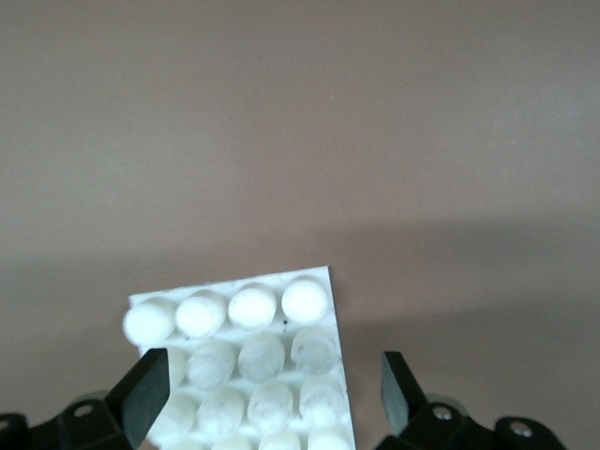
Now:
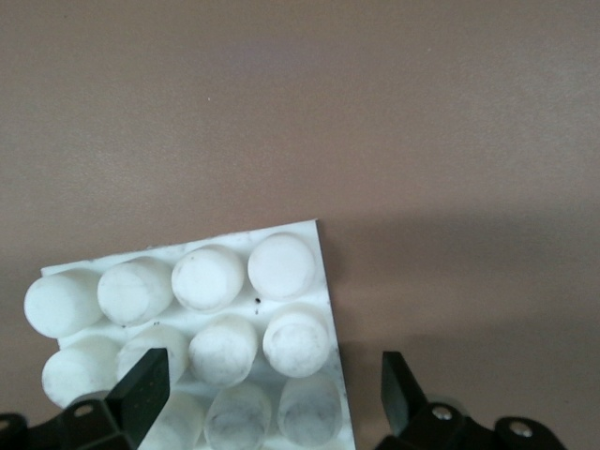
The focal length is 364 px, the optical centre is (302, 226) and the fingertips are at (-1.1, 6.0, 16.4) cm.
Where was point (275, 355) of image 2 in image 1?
[299, 362]
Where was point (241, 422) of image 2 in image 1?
[274, 408]
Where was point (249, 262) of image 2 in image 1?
[283, 298]
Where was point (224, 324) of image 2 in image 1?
[263, 340]
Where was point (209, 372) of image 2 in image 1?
[253, 373]
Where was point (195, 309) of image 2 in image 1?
[244, 330]
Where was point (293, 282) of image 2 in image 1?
[312, 311]
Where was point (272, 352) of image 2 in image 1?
[297, 360]
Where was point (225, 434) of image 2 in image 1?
[263, 417]
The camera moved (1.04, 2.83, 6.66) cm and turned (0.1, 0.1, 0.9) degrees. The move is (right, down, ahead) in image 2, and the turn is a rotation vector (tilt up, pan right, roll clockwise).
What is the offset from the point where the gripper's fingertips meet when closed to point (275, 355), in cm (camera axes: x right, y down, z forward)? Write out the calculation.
In image 1: (299, 362)
Lens distortion: small
With the camera's turn undone = (299, 362) rotated by (-0.1, -0.1, -0.9) degrees = (301, 363)
Shift in x = 301 − 275 = 26 px
Pixels from centre = 301 − 302 = -1 px
Depth = (focal length × move right − pixels from centre × move ahead) / shift = (364 × 1.04 − (-1) × 6.66) / 26 = (378.56 − (-6.66)) / 26 = 385.22 / 26 = 14.8 cm
Right of the camera = (x − centre x) × depth / focal length = (275 − 302) × 14.8 / 364 = -1.1 cm
Down from the camera = (y − centre y) × depth / focal length = (355 − 226) × 14.8 / 364 = 5.2 cm
From the fingertips = (right, down, depth) − fingertips = (-1.1, 5.2, 14.8) − (-1.1, 6.0, 16.4) = (0.0, -0.8, -1.6) cm
Between the fingers? yes
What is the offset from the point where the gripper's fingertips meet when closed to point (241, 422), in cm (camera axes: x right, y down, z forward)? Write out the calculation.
In image 1: (274, 408)
Lens distortion: small
With the camera's turn undone = (274, 408) rotated by (-0.1, -0.1, -0.9) degrees = (276, 409)
Shift in x = 276 − 241 = 35 px
Pixels from centre = 276 − 302 = -26 px
Depth = (focal length × move right − pixels from centre × move ahead) / shift = (364 × 1.04 − (-26) × 6.66) / 35 = (378.56 − (-173.16)) / 35 = 551.72 / 35 = 15.8 cm
Right of the camera = (x − centre x) × depth / focal length = (241 − 302) × 15.8 / 364 = -2.6 cm
Down from the camera = (y − centre y) × depth / focal length = (422 − 226) × 15.8 / 364 = 8.5 cm
From the fingertips = (right, down, depth) − fingertips = (-2.6, 8.5, 15.8) − (-1.1, 6.0, 16.4) = (-1.5, 2.5, -0.6) cm
Between the fingers? no
